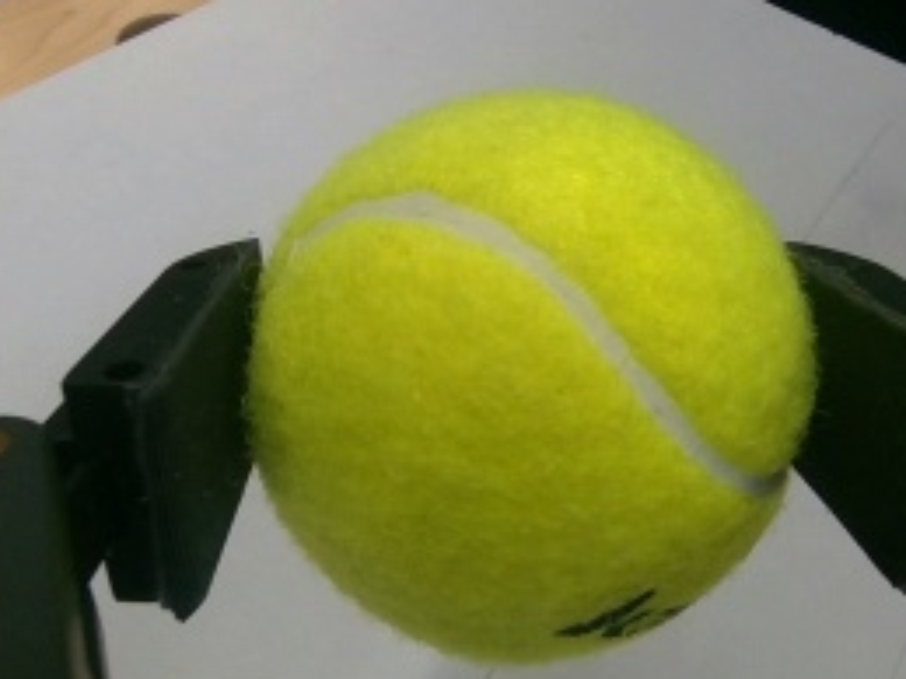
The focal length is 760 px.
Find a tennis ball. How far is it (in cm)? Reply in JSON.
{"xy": [533, 369], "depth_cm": 7.6}
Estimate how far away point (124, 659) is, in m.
0.193
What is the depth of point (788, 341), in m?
0.087
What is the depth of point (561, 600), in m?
0.083
